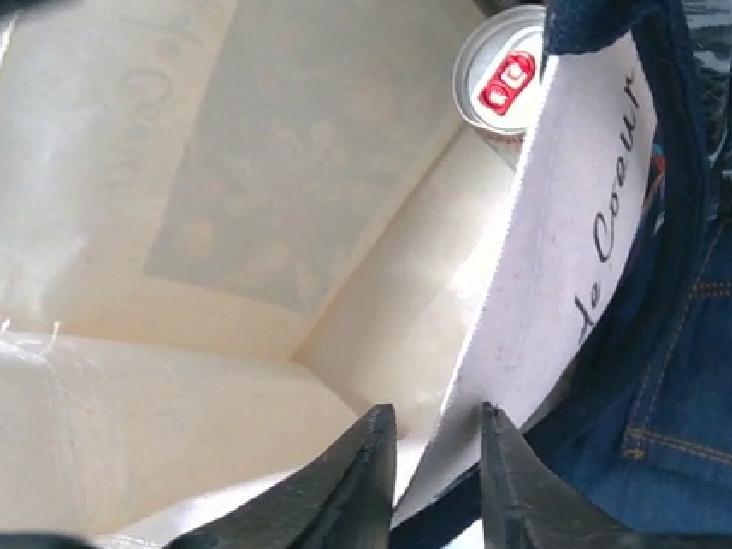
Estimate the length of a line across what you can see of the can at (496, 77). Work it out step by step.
Physical span: about 5.1 cm
Endpoints: (492, 148), (501, 13)
Span in the image = sqrt((501 - 492)^2 + (148 - 13)^2) = 135 px
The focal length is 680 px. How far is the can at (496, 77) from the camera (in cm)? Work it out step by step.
Depth = focal length * physical span / span in the image = 680 * 5.1 / 135 = 25.7 cm
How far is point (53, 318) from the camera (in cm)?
27.5
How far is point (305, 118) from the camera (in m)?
0.342
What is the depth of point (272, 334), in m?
0.407
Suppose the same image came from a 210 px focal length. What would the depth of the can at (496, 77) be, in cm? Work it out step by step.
Depth = focal length * physical span / span in the image = 210 * 5.1 / 135 = 7.9 cm
